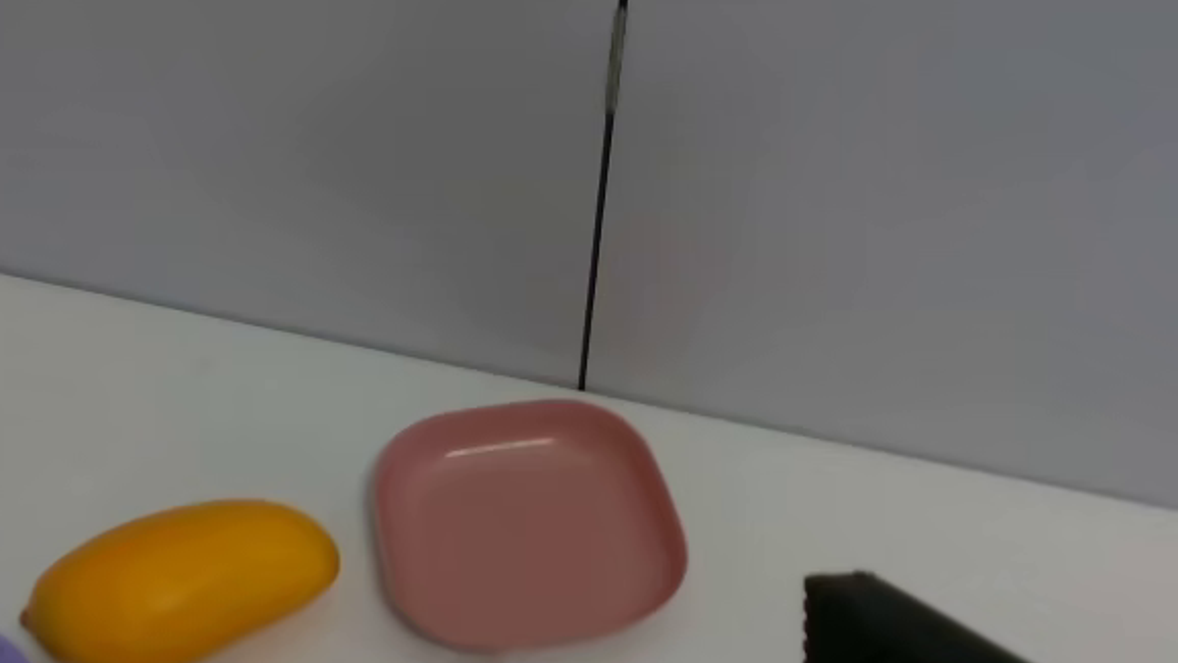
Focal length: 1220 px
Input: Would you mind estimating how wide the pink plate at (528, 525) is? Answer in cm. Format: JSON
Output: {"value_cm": 13.1}
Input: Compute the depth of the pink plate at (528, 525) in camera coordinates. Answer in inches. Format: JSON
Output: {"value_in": 21.5}
